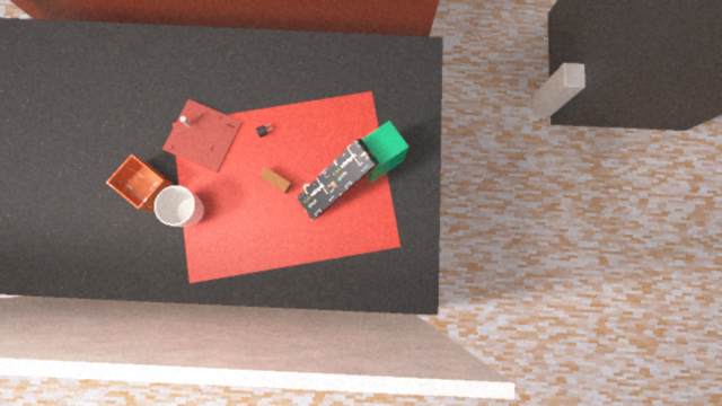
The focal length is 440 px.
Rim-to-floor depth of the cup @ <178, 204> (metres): 0.101
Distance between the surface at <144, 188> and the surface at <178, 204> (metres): 0.106
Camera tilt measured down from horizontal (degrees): 81
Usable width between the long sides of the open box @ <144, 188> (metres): 0.086
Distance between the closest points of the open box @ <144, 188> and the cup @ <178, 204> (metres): 0.032
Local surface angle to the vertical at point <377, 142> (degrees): 90
